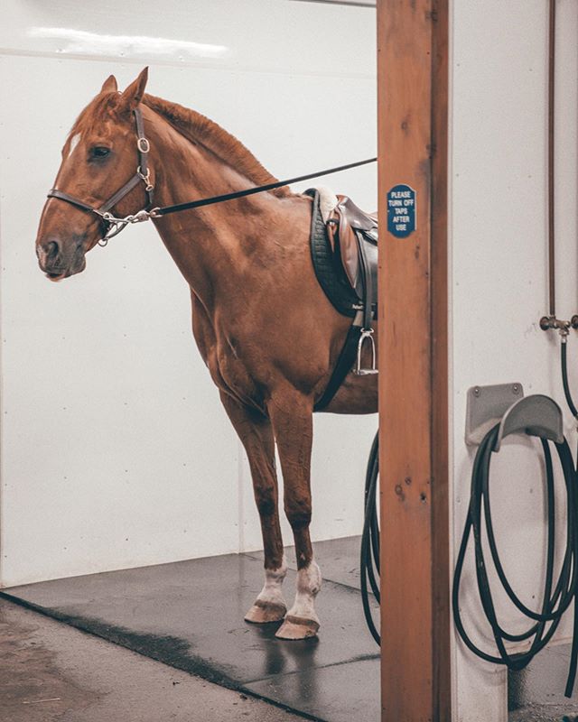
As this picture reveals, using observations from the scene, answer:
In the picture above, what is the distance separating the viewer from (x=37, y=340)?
5.50m

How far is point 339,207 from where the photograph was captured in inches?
186

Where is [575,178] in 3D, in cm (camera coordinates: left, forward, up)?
(-81, 327, 52)

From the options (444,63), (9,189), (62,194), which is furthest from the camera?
(9,189)

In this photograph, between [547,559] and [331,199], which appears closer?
[547,559]

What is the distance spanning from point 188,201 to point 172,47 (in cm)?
164

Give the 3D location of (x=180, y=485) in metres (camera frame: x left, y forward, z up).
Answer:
(0.56, 5.91, -0.64)

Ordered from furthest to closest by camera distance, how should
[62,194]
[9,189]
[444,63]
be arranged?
1. [9,189]
2. [62,194]
3. [444,63]

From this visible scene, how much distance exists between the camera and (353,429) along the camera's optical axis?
6387mm

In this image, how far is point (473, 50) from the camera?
3.00 m

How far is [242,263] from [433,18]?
169cm

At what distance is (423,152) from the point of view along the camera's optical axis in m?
2.98

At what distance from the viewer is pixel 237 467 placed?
6.06 metres

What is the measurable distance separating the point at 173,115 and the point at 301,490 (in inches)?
61.1

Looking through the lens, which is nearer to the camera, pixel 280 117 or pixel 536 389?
pixel 536 389

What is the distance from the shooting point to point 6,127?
5391 mm

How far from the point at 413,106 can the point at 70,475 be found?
3210mm

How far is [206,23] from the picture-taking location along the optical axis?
587 centimetres

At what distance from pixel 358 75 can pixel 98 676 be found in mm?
3685

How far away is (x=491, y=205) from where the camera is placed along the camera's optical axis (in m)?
3.07

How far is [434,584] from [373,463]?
0.76m

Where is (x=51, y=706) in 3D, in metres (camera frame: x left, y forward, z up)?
(0.76, 3.71, -1.11)

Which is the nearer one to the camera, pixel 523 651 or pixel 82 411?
pixel 523 651
